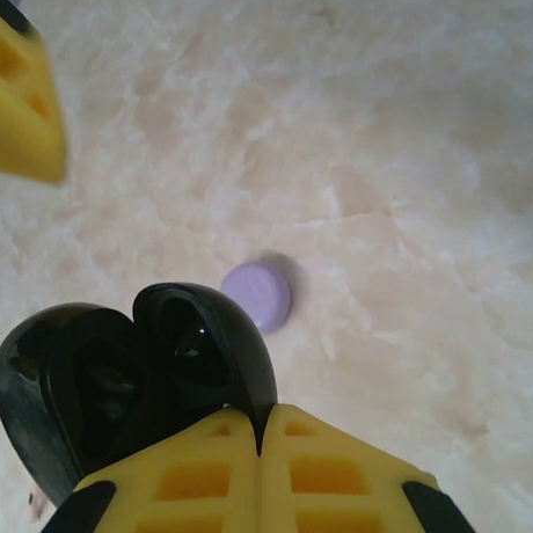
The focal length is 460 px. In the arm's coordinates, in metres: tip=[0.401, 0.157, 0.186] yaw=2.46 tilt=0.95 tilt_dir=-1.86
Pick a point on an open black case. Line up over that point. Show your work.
Open black case: at (119, 382)
Where the gripper would land: (418, 443)
Offset right in the picture ~ -0.016 m
Offset up in the picture ~ 0.008 m
Picture right, in the arm's axes = (cos(yaw), sin(yaw)) = (cos(2.46), sin(2.46)) = (-0.777, 0.630)
Picture up, in the arm's axes = (-sin(yaw), cos(yaw)) = (-0.630, -0.777)
Move = offset right * picture right + offset up * picture up = -0.016 * (-0.777, 0.630) + 0.008 * (-0.630, -0.777) = (0.007, -0.016) m
New position = tip + move = (0.401, 0.157) + (0.007, -0.016) = (0.408, 0.141) m
Distance to move = sqrt(0.007**2 + (-0.016)**2) = 0.017 m
Lined up already (within 0.02 m)? 0.017 < 0.02, so yes
